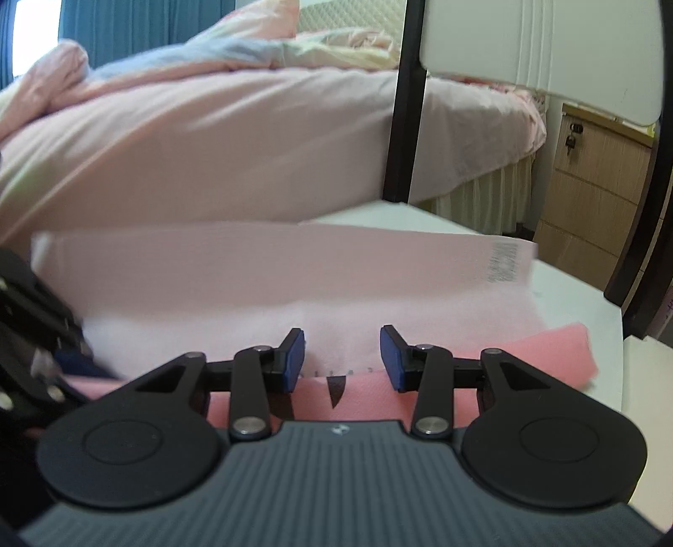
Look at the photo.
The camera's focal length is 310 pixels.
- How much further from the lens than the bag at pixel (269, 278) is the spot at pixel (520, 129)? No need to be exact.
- 20in
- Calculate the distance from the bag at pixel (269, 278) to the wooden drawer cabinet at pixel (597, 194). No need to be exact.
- 30in
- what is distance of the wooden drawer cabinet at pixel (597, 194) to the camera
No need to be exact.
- 21in
